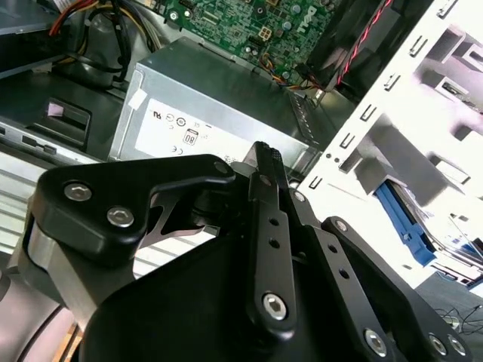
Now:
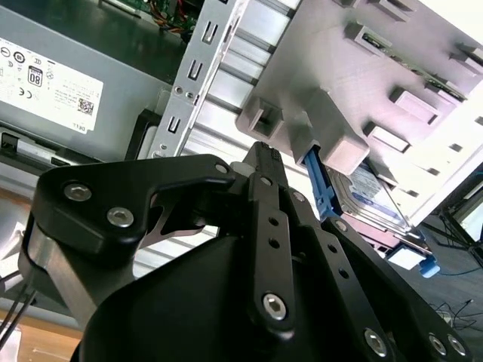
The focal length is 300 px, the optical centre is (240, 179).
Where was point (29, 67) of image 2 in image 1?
[188, 130]
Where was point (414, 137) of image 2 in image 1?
[474, 171]
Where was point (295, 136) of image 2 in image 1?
[362, 168]
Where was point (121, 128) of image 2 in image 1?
hidden
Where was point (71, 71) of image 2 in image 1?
[225, 133]
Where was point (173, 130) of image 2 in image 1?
[312, 187]
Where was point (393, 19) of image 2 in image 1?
[471, 70]
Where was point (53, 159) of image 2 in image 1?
hidden
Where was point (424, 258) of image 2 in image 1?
out of view
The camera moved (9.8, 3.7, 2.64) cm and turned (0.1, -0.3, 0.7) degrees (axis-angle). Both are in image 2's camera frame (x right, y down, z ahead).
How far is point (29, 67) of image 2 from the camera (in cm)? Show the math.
In image 1: (188, 130)
Lens distortion: small
Without the rotation = (188, 130) rotated by (-0.1, 0.3, -0.7) degrees = (189, 131)
Shift in x = 189 - 29 = 160 px
Pixels from centre = 189 - 240 = -51 px
Depth = (focal length * move right - pixels from centre * move ahead) / shift = (300 * 9.8 - (-51) * 2.64) / 160 = (2940 - (-134.64)) / 160 = 3074.64 / 160 = 19.2 cm
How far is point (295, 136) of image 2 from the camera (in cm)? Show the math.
In image 1: (362, 168)
Lens distortion: small
Without the rotation = (362, 168) rotated by (-0.1, 0.3, -0.7) degrees = (364, 167)
Shift in x = 364 - 295 = 69 px
Pixels from centre = 364 - 240 = 124 px
Depth = (focal length * move right - pixels from centre * move ahead) / shift = (300 * 9.8 - 124 * 2.64) / 69 = (2940 - 327.36) / 69 = 2612.64 / 69 = 37.9 cm
